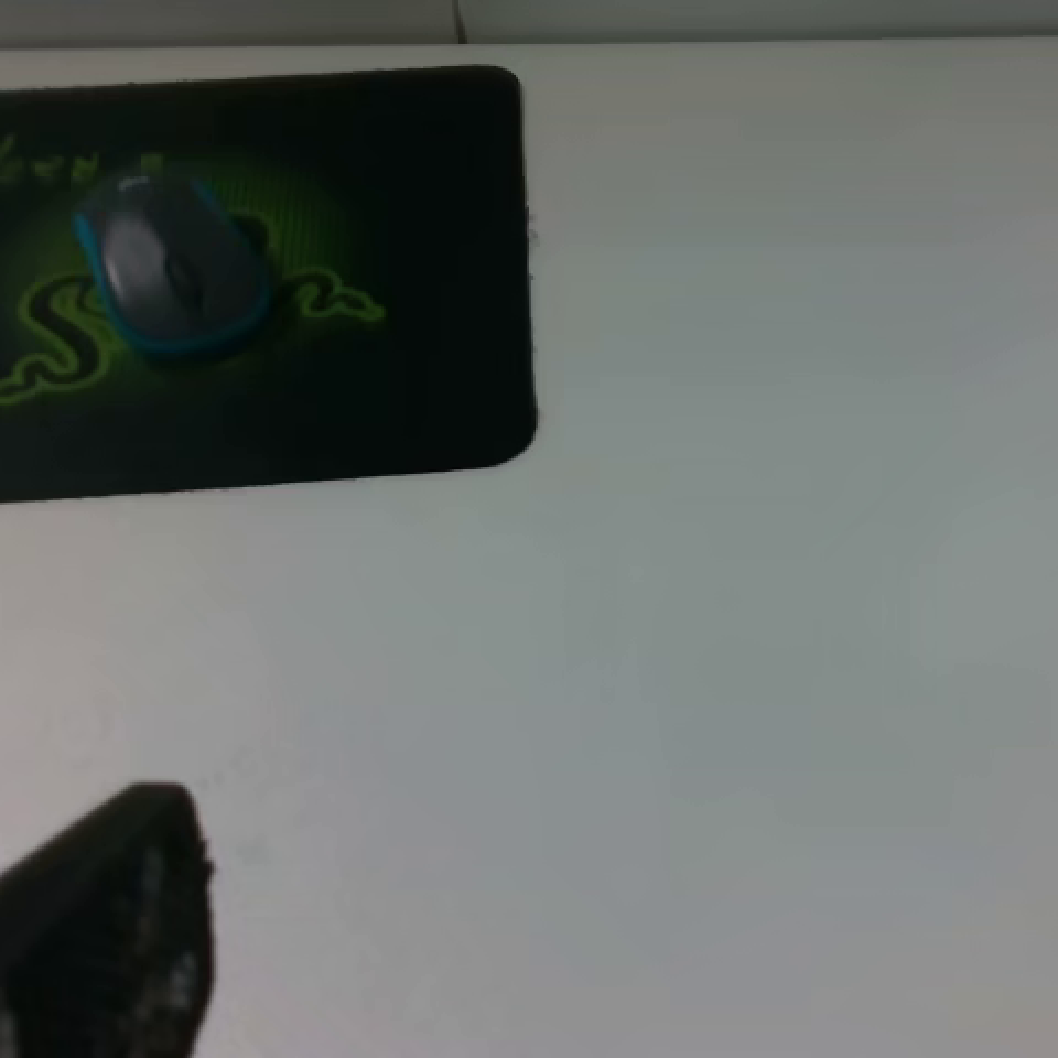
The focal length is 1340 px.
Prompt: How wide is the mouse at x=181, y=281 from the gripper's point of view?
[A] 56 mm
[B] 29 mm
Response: A

